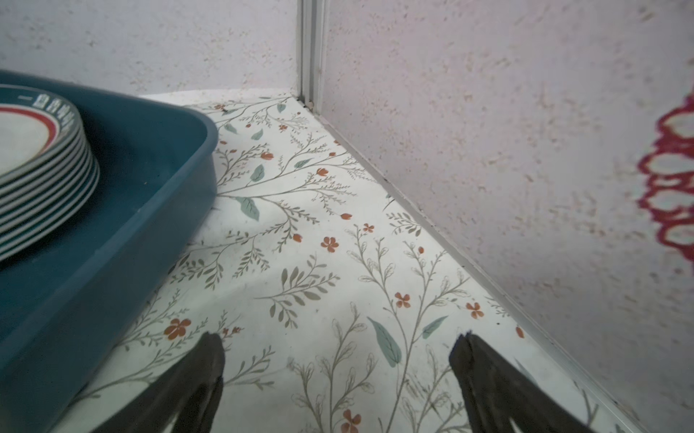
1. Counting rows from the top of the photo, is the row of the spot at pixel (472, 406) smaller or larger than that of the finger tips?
larger
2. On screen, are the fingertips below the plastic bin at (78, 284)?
yes
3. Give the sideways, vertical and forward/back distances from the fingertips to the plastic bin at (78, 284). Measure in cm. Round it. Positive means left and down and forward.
(11, -1, 2)
